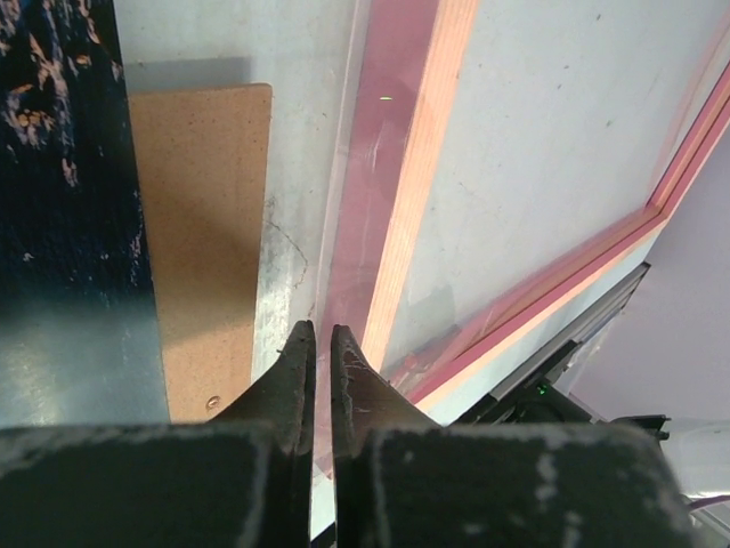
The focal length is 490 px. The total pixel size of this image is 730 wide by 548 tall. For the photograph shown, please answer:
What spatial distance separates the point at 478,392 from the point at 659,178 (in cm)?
26.2

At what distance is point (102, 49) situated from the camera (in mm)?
79

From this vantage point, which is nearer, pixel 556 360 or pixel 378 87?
pixel 378 87

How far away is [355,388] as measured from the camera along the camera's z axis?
9.2cm

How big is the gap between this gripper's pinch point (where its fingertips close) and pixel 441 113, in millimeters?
79

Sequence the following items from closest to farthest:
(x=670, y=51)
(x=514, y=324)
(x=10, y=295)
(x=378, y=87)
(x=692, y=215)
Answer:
(x=10, y=295) < (x=378, y=87) < (x=670, y=51) < (x=514, y=324) < (x=692, y=215)

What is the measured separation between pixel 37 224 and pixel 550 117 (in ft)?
0.70

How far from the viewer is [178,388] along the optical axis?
0.14 m

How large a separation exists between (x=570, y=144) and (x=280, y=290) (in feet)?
0.62

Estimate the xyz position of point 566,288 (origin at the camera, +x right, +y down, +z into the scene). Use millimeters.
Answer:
(162, 12, 406)

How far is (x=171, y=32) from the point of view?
0.298 feet

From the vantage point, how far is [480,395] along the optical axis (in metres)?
0.43

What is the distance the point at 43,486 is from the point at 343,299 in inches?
6.12

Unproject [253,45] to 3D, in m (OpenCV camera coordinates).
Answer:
(-0.024, -0.049, 0.105)

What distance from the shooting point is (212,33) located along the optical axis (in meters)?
0.10

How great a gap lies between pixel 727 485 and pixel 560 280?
221 mm

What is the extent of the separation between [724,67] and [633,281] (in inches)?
13.37

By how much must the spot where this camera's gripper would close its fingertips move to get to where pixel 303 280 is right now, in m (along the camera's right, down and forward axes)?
(-0.009, -0.016, 0.014)

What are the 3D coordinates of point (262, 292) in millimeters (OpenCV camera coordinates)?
(-32, 6, 151)

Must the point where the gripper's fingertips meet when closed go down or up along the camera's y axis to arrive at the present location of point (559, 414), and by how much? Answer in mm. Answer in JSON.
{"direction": "down", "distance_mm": 131}

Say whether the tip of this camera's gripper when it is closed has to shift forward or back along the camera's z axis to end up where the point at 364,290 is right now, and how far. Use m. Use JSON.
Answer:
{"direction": "forward", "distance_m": 0.040}

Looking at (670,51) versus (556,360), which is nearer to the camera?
(670,51)

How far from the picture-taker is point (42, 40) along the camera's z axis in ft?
0.24

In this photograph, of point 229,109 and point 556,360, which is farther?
point 556,360

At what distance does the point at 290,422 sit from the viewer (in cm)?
7.6

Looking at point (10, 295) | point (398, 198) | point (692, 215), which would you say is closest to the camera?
point (10, 295)

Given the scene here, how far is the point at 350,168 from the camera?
149 millimetres
